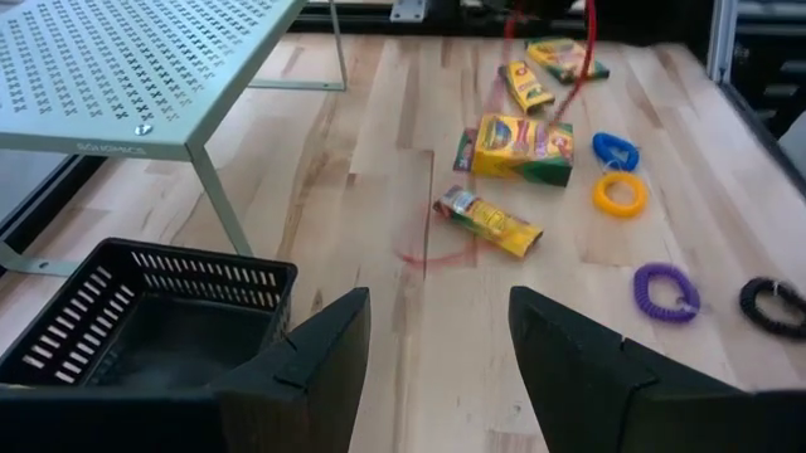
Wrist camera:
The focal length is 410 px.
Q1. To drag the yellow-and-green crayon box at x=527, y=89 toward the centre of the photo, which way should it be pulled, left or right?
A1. left

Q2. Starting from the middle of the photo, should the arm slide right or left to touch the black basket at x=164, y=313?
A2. left

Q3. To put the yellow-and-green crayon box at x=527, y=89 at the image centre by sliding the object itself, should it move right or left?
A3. left

